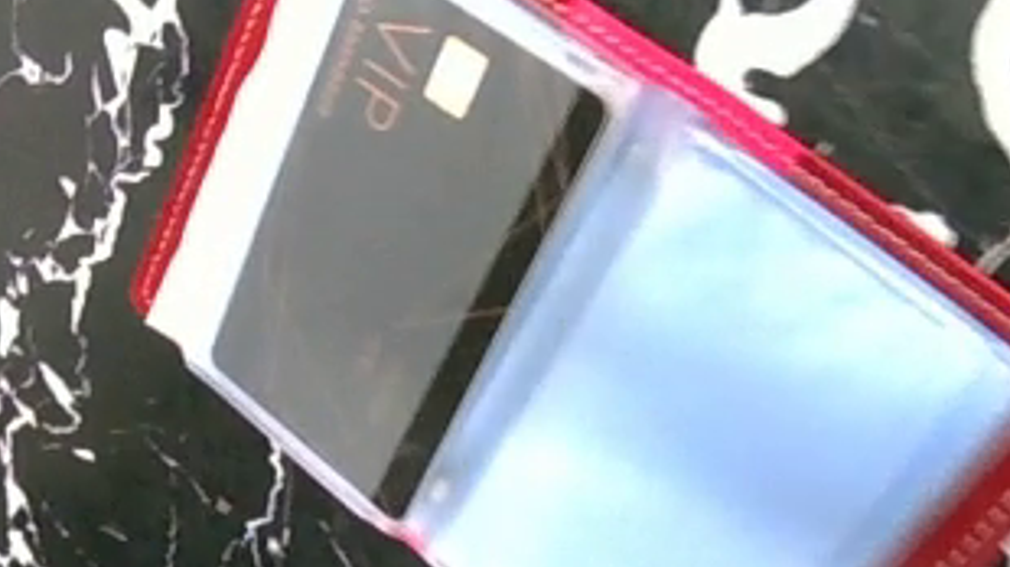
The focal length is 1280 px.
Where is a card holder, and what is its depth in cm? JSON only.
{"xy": [565, 320], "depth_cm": 20.8}
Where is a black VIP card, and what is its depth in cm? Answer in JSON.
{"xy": [444, 141], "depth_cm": 21.1}
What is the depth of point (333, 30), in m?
0.219
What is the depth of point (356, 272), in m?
0.228
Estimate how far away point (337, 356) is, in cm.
23.5
